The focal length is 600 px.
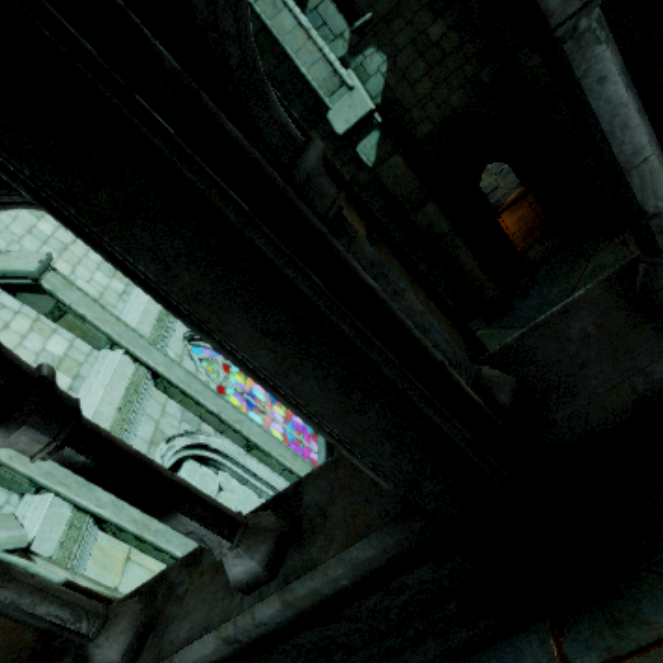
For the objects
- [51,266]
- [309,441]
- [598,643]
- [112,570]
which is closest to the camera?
[598,643]

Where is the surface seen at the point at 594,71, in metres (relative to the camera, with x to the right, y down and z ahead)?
(0.74, -0.72, 1.68)

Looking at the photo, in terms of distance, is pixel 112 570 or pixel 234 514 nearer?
pixel 234 514

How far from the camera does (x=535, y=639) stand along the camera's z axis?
2560 millimetres

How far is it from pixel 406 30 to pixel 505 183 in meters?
7.52

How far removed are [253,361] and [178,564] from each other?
2092 mm

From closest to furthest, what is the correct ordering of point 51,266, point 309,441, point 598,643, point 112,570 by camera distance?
point 598,643, point 112,570, point 51,266, point 309,441

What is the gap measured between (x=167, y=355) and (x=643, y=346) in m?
10.5

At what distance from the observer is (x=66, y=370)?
1026 centimetres

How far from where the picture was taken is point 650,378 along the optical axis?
196 cm

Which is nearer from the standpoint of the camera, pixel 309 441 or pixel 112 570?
pixel 112 570

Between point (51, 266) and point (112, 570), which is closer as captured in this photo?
point (112, 570)

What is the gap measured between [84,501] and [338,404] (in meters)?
7.39

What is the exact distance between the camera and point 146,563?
8.72 m

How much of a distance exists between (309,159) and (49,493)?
768 cm

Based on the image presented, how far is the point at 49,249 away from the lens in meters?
12.1

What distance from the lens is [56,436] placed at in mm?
2326

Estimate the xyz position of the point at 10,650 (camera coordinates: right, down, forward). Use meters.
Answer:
(-1.85, 1.88, 3.64)

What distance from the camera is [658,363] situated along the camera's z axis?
6.47 ft

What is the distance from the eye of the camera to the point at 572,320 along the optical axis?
246 centimetres

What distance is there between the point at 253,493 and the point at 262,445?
1002mm

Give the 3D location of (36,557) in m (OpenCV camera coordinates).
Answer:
(-3.35, 2.66, 7.30)

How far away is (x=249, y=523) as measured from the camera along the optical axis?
2.78m
